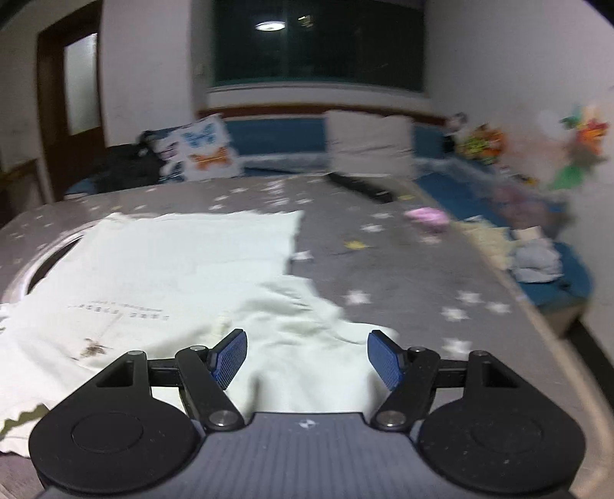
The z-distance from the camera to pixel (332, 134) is 171 centimeters.
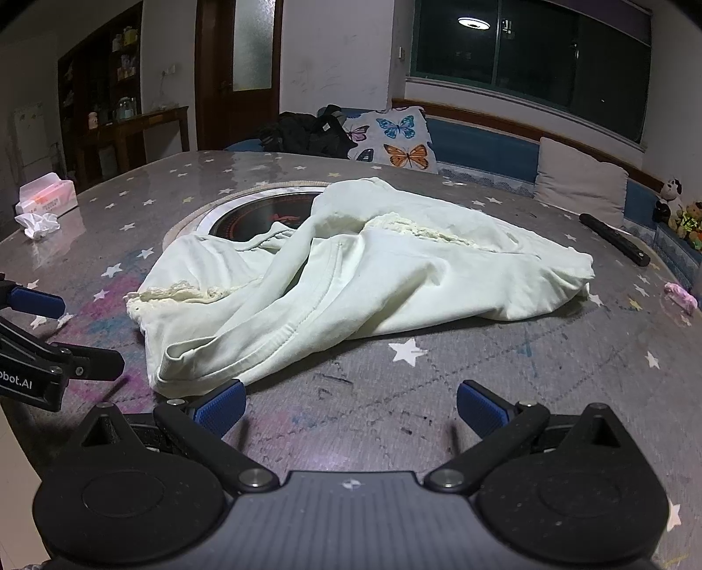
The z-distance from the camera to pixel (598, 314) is 25 centimeters.
